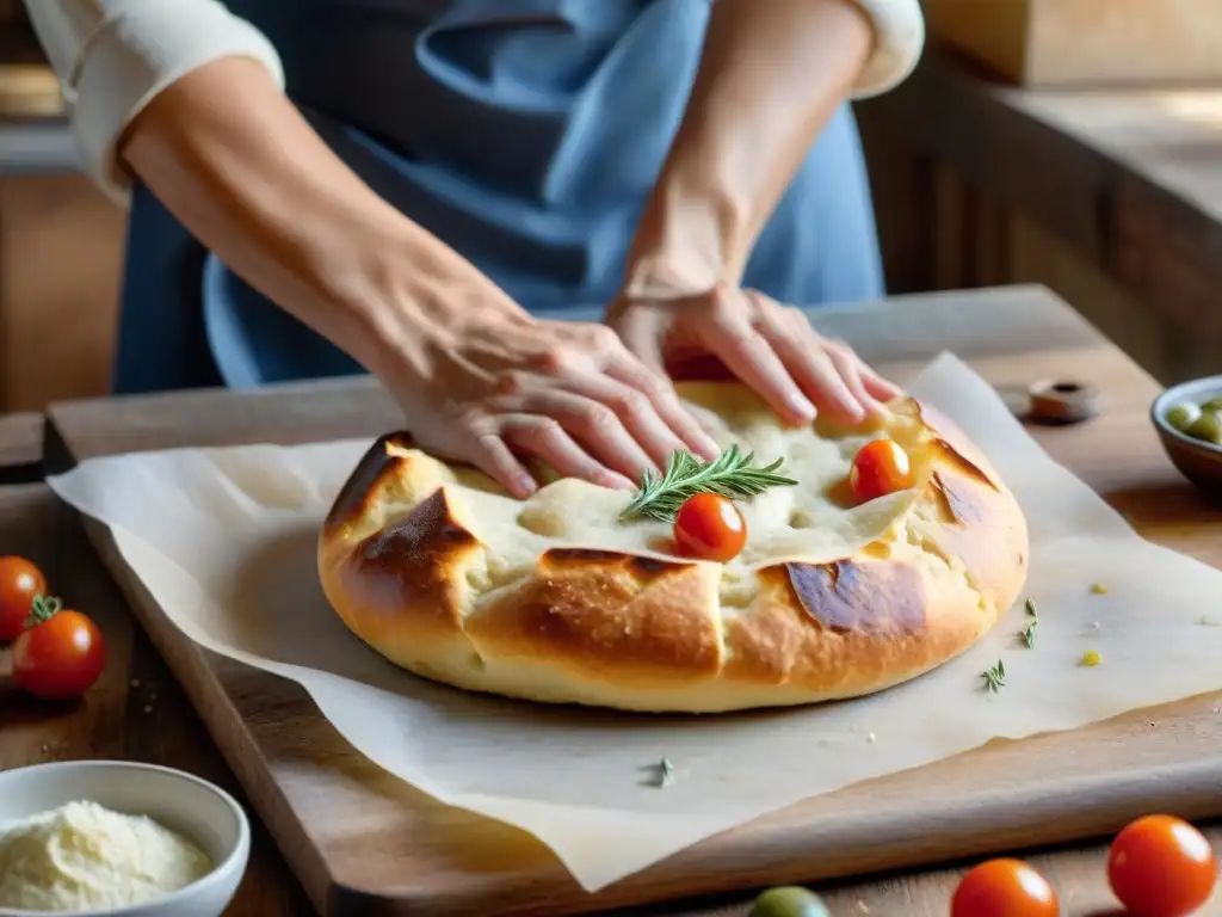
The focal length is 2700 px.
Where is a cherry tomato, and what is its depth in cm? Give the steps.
Pixel: (57, 653)
Opposite edges: (42, 699), (73, 611)
Apparent size = sqrt((73 - 42)^2 + (699 - 611)^2) = 93 px
Physical size: about 3.9 cm
Distance from the camera = focal length * physical size / apparent size = 2700 * 3.9 / 93 = 113.2 cm
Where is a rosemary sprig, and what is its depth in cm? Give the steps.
Pixel: (699, 481)
Opposite edges: (619, 514), (783, 460)
Apparent size = sqrt((783 - 619)^2 + (514 - 460)^2) = 173 px
Physical size: about 7.5 cm
Distance from the camera = focal length * physical size / apparent size = 2700 * 7.5 / 173 = 117.1 cm
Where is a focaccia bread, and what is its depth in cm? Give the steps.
Pixel: (665, 603)
Opposite edges: (322, 583), (1026, 559)
Apparent size = sqrt((1026 - 322)^2 + (583 - 559)^2) = 704 px
Physical size: about 29.2 cm
Distance from the camera = focal length * physical size / apparent size = 2700 * 29.2 / 704 = 112.0 cm
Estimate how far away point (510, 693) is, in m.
1.103
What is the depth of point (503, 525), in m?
1.170
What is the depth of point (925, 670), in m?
1.111
